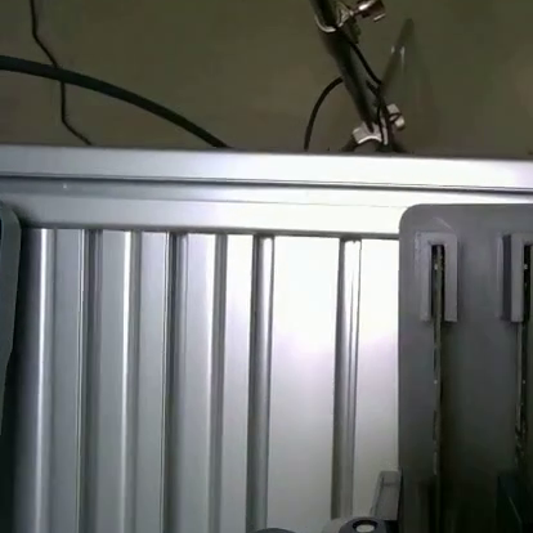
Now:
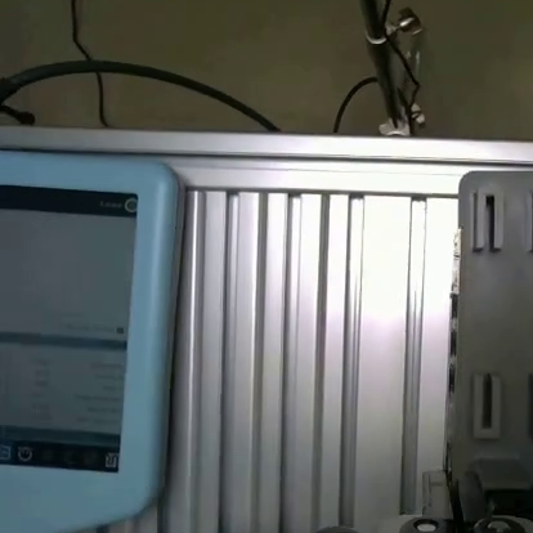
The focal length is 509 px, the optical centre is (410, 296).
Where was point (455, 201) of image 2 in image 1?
[396, 244]
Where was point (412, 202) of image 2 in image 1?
[342, 243]
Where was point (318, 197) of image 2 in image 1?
[211, 237]
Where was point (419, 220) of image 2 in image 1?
[350, 268]
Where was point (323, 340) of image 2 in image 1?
[219, 433]
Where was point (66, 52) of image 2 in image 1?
[26, 50]
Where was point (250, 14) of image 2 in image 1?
[225, 8]
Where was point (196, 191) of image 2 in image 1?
[43, 228]
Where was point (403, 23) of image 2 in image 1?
[363, 7]
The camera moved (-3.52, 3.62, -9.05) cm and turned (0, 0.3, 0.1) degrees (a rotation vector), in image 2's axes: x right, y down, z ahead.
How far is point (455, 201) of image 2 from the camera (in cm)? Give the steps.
Match in image 1: (396, 244)
Lens distortion: small
Corrected for the turn = (396, 244) rotated by (0, -0.3, -0.1) degrees = (393, 244)
Disparity in x = 393 − 455 = -62 px
Pixels from centre = 393 − 410 = -17 px
Depth = (focal length × move right − pixels from centre × move ahead) ÷ disparity = (509 × (-3.52) − (-17) × (-9.05)) ÷ (-62) = (-1791.68 − 153.85) ÷ (-62) = -1945.53 ÷ (-62) = 31.4 cm
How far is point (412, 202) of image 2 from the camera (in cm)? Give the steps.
Match in image 1: (342, 243)
Lens distortion: small
Corrected for the turn = (342, 243) rotated by (0, -0.3, -0.1) degrees = (339, 243)
Disparity in x = 339 − 412 = -73 px
Pixels from centre = 339 − 410 = -71 px
Depth = (focal length × move right − pixels from centre × move ahead) ÷ disparity = (509 × (-3.52) − (-71) × (-9.05)) ÷ (-73) = (-1791.68 − 642.55) ÷ (-73) = -2434.23 ÷ (-73) = 33.3 cm
